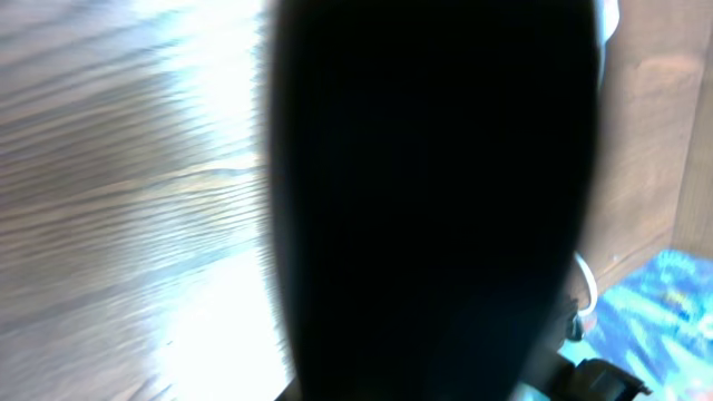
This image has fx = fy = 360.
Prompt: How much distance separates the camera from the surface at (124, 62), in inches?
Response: 10 inches

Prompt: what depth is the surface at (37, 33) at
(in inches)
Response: 9 inches

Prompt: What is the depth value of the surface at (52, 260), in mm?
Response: 250 millimeters

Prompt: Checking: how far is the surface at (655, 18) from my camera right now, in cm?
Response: 56 centimeters

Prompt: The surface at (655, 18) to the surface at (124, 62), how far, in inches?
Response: 29 inches

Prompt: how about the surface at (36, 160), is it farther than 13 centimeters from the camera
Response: yep

